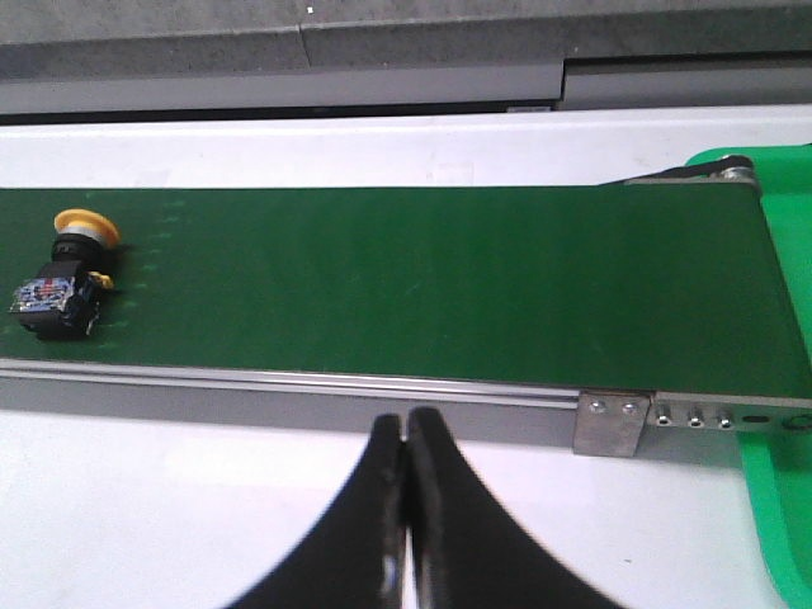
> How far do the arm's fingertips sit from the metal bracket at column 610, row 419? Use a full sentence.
The gap between the jaw tips and the metal bracket at column 610, row 419 is about 221mm.
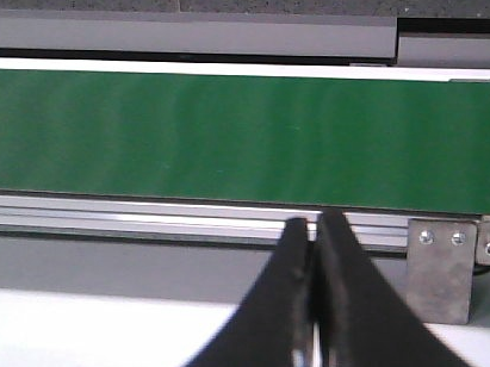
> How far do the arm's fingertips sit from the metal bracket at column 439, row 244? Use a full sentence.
The gap between the jaw tips and the metal bracket at column 439, row 244 is about 184mm.
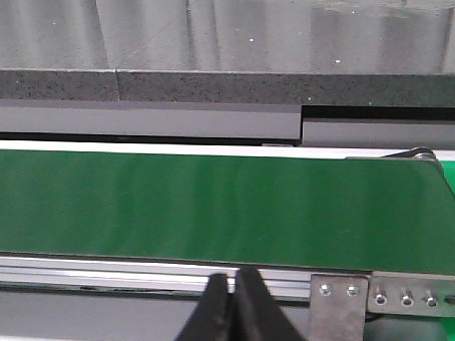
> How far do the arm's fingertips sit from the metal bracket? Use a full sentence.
The gap between the jaw tips and the metal bracket is about 185mm.
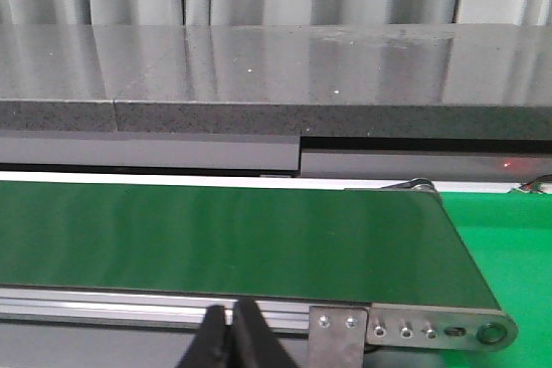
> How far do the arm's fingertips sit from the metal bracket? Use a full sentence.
The gap between the jaw tips and the metal bracket is about 184mm.
